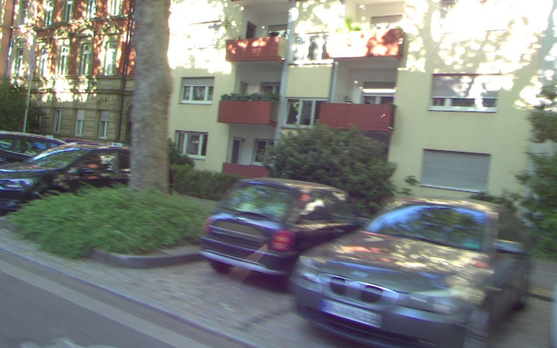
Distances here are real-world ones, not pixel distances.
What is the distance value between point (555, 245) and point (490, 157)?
4944 mm

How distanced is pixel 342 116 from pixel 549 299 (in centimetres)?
1172

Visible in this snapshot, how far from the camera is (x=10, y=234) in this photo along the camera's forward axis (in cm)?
804

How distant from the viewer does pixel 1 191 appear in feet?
30.1

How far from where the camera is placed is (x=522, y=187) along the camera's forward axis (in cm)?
1440

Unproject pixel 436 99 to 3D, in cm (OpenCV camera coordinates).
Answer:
(601, -272, 1681)

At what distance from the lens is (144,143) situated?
866cm

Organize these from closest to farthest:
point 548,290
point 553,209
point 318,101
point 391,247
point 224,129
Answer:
point 391,247, point 548,290, point 553,209, point 318,101, point 224,129

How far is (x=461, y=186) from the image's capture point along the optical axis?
15.7 m

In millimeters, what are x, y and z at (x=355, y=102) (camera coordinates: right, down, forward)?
(3392, -3010, 19644)

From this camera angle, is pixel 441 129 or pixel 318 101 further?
pixel 318 101

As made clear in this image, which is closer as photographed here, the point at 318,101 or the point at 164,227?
the point at 164,227

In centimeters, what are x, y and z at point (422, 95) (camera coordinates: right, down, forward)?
(540, -284, 1668)

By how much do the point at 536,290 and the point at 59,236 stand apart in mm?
7736

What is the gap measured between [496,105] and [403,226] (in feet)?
36.3

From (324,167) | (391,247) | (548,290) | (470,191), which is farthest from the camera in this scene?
(470,191)

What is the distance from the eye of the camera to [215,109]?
22878 mm

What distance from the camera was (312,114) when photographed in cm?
1961

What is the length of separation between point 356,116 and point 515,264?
1288 centimetres

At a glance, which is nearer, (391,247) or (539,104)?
(391,247)

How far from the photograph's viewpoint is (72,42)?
1189 inches

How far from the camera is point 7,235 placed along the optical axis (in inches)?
313

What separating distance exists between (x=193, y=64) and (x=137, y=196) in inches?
662
